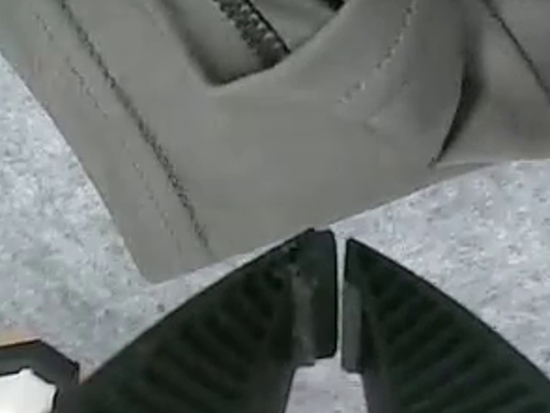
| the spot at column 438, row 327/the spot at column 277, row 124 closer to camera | spot at column 438, row 327 |
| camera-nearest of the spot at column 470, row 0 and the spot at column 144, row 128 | spot at column 470, row 0 |
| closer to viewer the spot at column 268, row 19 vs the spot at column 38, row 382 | spot at column 268, row 19 |
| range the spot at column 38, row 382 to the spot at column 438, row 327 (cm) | 15.9 |
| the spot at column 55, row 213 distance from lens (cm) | 21.5 |
